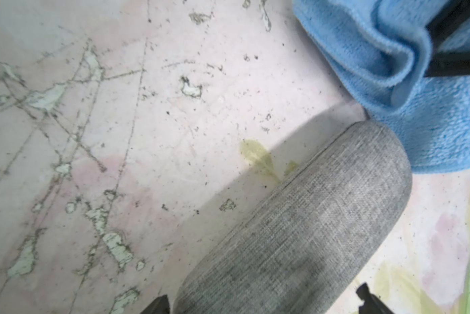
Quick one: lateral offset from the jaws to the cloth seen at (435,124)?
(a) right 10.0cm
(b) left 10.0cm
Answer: (a) right 10.0cm
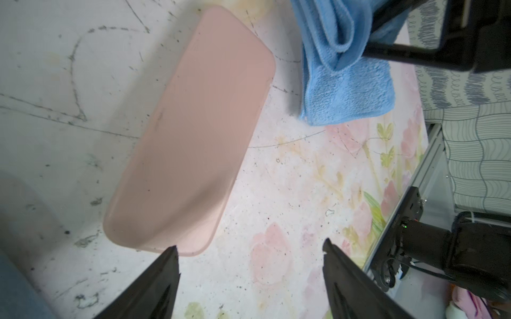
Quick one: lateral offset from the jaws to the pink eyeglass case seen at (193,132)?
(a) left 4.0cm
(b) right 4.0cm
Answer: (a) left 4.0cm
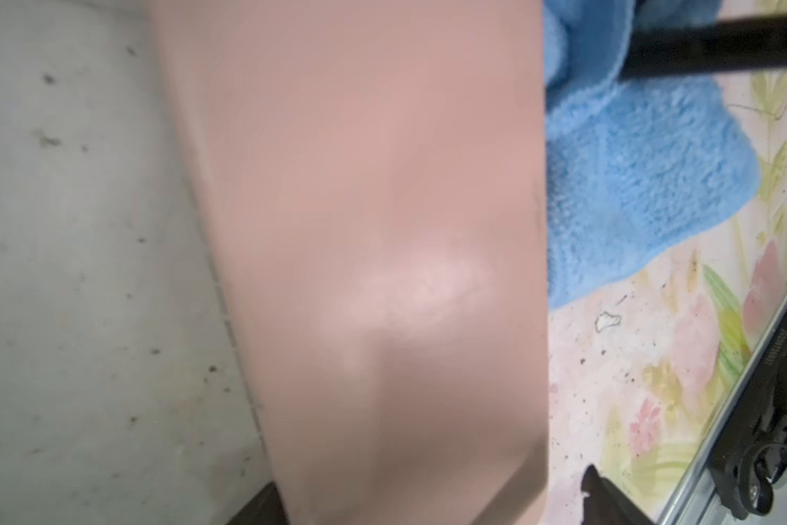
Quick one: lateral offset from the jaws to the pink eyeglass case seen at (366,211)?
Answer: left 1.3cm
